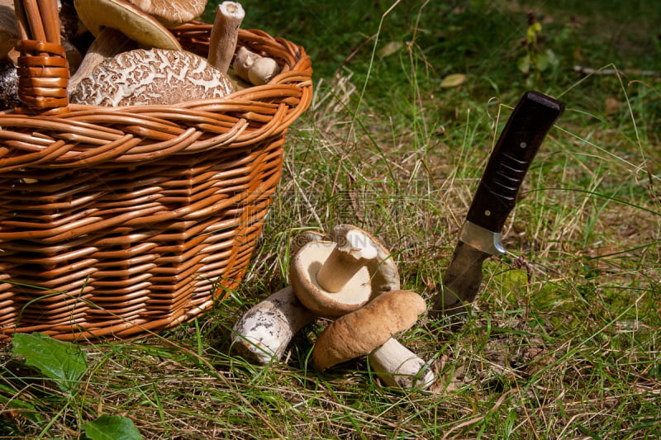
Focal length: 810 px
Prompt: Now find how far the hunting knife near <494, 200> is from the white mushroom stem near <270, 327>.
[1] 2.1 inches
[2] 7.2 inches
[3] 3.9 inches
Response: [2]

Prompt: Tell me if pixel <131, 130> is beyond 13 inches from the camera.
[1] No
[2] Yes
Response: [2]

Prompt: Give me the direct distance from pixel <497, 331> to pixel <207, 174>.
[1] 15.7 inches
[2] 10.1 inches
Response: [2]

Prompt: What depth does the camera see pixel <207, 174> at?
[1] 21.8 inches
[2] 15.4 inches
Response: [1]

